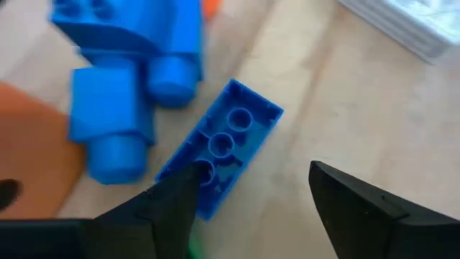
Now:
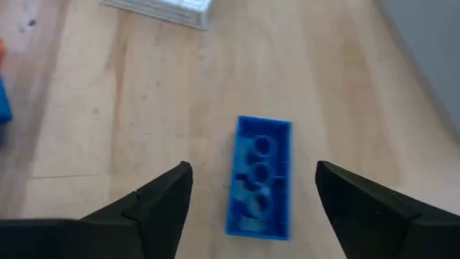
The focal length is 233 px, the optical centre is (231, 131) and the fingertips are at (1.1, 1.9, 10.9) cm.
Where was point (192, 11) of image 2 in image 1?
[438, 39]
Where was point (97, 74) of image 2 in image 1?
[292, 67]
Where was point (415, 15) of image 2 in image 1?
out of view
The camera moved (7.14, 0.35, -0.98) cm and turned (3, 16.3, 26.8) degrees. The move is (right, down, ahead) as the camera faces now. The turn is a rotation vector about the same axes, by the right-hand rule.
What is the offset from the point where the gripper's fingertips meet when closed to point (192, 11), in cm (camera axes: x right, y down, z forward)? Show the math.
Match in image 1: (438, 39)
Lens distortion: small
With the camera's turn undone = (438, 39) rotated by (-3, -16.3, -26.8) degrees = (293, 10)
Disparity in x = 293 - 192 = 101 px
Pixels from centre = 293 - 231 = 62 px
Depth = (focal length * move right - pixels from centre * move ahead) / disparity = (233 * 7.14 - 62 * (-0.98)) / 101 = (1663.62 - (-60.76)) / 101 = 1724.38 / 101 = 17.1 cm
Right of the camera = (x - centre x) * depth / focal length = (192 - 231) * 17.1 / 233 = -2.9 cm
Down from the camera = (y - centre y) * depth / focal length = (11 - 131) * 17.1 / 233 = -8.8 cm
Offset = (right, down, depth) - fingertips = (-2.9, -8.8, 17.1) - (1.1, 1.9, 10.9) = (-4.0, -10.7, 6.2) cm
Between the fingers? no
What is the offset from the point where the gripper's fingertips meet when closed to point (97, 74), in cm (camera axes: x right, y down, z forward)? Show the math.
Match in image 1: (292, 67)
Lens distortion: small
With the camera's turn undone = (292, 67) rotated by (-3, -16.3, -26.8) degrees = (195, 76)
Disparity in x = 195 - 97 = 98 px
Pixels from centre = 195 - 231 = -36 px
Depth = (focal length * move right - pixels from centre * move ahead) / disparity = (233 * 7.14 - (-36) * (-0.98)) / 98 = (1663.62 - 35.28) / 98 = 1628.34 / 98 = 16.6 cm
Right of the camera = (x - centre x) * depth / focal length = (97 - 231) * 16.6 / 233 = -9.5 cm
Down from the camera = (y - centre y) * depth / focal length = (74 - 131) * 16.6 / 233 = -4.1 cm
Offset = (right, down, depth) - fingertips = (-9.5, -4.1, 16.6) - (1.1, 1.9, 10.9) = (-10.6, -6.0, 5.7) cm
Between the fingers? no
